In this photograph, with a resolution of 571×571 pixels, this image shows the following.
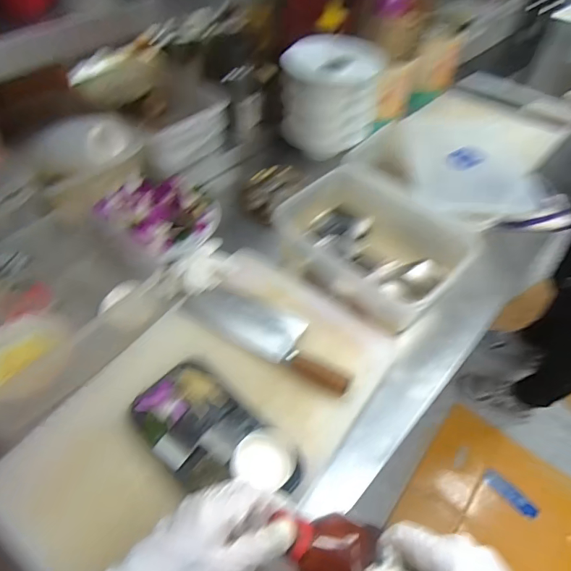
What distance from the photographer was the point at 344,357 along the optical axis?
62.3cm

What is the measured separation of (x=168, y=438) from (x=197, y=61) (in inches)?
35.93

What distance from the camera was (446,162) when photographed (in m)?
0.819

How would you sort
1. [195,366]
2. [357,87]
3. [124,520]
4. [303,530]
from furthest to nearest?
[357,87] > [195,366] > [124,520] > [303,530]

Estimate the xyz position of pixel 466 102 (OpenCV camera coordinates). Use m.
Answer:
(0.496, -0.500, 1.157)

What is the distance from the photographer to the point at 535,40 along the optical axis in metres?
1.347

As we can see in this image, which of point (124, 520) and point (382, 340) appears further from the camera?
point (382, 340)

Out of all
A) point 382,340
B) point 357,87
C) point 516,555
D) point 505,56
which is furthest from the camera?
point 505,56

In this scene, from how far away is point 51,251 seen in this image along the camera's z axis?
2.161 ft

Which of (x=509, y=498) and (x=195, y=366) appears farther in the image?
(x=509, y=498)

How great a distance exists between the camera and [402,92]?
1020 mm

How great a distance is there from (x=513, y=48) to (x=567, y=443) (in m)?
1.293

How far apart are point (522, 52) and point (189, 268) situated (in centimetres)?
133.3

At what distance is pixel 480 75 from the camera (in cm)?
124.4

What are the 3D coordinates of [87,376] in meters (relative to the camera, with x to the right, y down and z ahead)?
(-0.289, 0.134, 0.577)

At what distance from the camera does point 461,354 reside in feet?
2.208

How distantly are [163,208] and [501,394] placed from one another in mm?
1281

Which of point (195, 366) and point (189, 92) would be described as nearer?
point (195, 366)

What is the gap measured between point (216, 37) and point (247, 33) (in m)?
0.085

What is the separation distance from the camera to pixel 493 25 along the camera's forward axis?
1.183m

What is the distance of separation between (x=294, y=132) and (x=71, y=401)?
2.310 feet

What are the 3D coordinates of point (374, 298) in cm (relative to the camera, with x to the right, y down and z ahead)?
(14.9, 2.4, 68.7)

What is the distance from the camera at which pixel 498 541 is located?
1.199 metres
